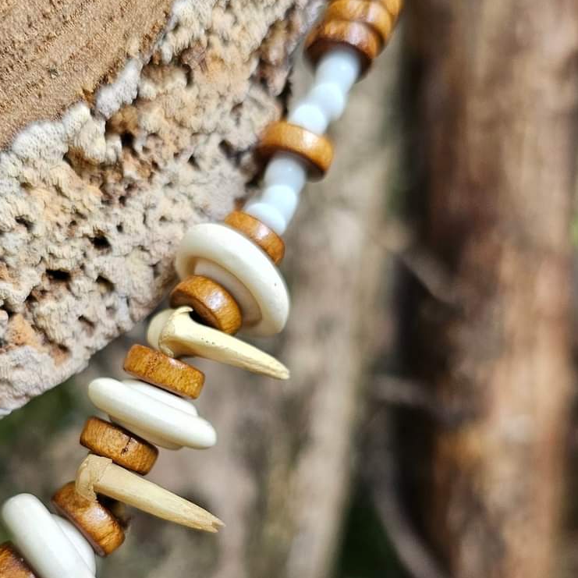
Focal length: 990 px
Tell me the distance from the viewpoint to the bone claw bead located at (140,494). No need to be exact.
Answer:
Around 4 inches.
